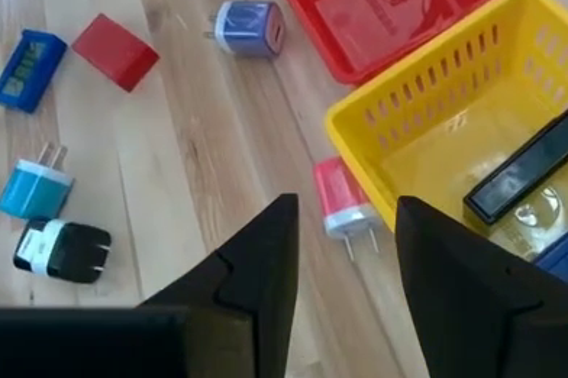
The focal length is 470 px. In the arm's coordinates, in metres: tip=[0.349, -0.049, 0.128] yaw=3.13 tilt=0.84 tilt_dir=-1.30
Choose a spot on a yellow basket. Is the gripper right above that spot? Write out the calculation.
Yellow basket: pixel (442, 129)
Spot straight below the gripper: (411, 287)
Error right in the picture ≈ 0.024 m
Error up in the picture ≈ 0.081 m
Picture right, in the arm's axes = (cos(yaw), sin(yaw)) = (cos(3.13), sin(3.13)) = (-1.000, 0.012)
Picture up, in the arm's axes = (-sin(yaw), cos(yaw)) = (-0.012, -1.000)
Move = error right * picture right + error up * picture up = 0.024 * (-1.000, 0.012) + 0.081 * (-0.012, -1.000) = (-0.025, -0.081) m
Goal = tip + move = (0.349, -0.049) + (-0.025, -0.081) = (0.324, -0.130) m
Length of the move = sqrt((-0.025)^2 + (-0.081)^2) = 0.085 m
Lined up (within 0.02 m)? 0.085 >= 0.02, so no
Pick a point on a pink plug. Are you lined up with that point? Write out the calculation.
Pink plug: pixel (341, 203)
Spot straight below the gripper: (411, 287)
Error right in the picture ≈ -0.027 m
Error up in the picture ≈ 0.037 m
Picture right, in the arm's axes = (cos(yaw), sin(yaw)) = (cos(3.13), sin(3.13)) = (-1.000, 0.012)
Picture up, in the arm's axes = (-sin(yaw), cos(yaw)) = (-0.012, -1.000)
Move = error right * picture right + error up * picture up = -0.027 * (-1.000, 0.012) + 0.037 * (-0.012, -1.000) = (0.027, -0.037) m
Goal = tip + move = (0.349, -0.049) + (0.027, -0.037) = (0.376, -0.086) m
Length of the move = sqrt(0.027^2 + (-0.037)^2) = 0.046 m
Lined up (within 0.02 m)? 0.046 >= 0.02, so no
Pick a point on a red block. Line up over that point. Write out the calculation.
Red block: pixel (113, 51)
Spot straight below the gripper: (411, 287)
Error right in the picture ≈ -0.192 m
Error up in the picture ≈ 0.164 m
Picture right, in the arm's axes = (cos(yaw), sin(yaw)) = (cos(3.13), sin(3.13)) = (-1.000, 0.012)
Picture up, in the arm's axes = (-sin(yaw), cos(yaw)) = (-0.012, -1.000)
Move = error right * picture right + error up * picture up = -0.192 * (-1.000, 0.012) + 0.164 * (-0.012, -1.000) = (0.190, -0.166) m
Goal = tip + move = (0.349, -0.049) + (0.190, -0.166) = (0.539, -0.215) m
Length of the move = sqrt(0.190^2 + (-0.166)^2) = 0.252 m
Lined up already (within 0.02 m)? 0.252 >= 0.02, so no
